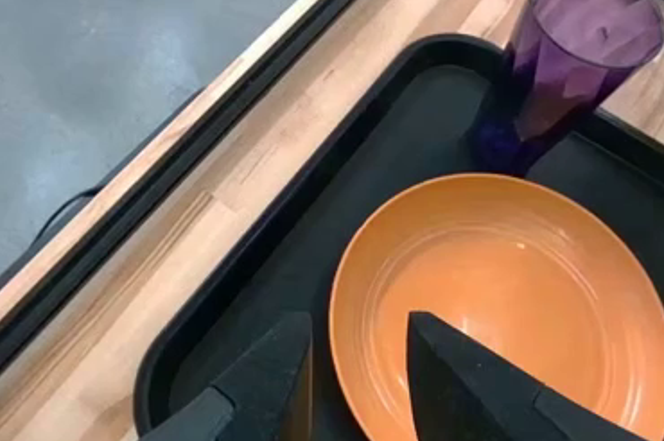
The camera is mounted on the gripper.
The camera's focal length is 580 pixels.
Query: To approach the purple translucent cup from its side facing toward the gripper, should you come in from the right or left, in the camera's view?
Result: Left.
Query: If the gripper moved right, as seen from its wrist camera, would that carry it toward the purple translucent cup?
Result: Yes.
